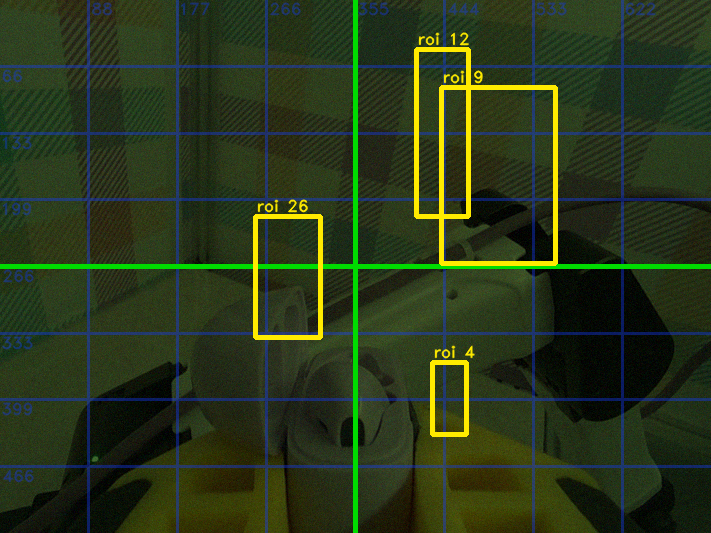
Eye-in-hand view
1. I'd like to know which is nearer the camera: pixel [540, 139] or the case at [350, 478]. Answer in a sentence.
Depth-wise, of pixel [540, 139] and the case at [350, 478], the nearer is the case at [350, 478].
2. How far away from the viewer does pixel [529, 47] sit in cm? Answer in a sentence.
The camera depth at pixel [529, 47] is 60.2 cm.
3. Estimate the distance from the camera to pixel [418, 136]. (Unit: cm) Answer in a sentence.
The distance from the camera to pixel [418, 136] is 70.6 cm.
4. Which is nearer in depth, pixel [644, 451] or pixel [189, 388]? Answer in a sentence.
Comparing pixel [644, 451] and pixel [189, 388], the smaller distance from the camera belongs to pixel [189, 388].
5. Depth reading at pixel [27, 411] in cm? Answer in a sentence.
The camera sees pixel [27, 411] at a depth of 52.6 cm.
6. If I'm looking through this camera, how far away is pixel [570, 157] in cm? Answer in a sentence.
From where the picture was taken, pixel [570, 157] is about 63.0 cm away.
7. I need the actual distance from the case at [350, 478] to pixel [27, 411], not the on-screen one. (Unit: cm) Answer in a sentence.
The vector from the case at [350, 478] to pixel [27, 411] has a length of 62.7 cm.
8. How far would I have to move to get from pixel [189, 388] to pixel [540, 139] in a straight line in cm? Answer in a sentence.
From pixel [189, 388] to pixel [540, 139] it is 61.4 cm.
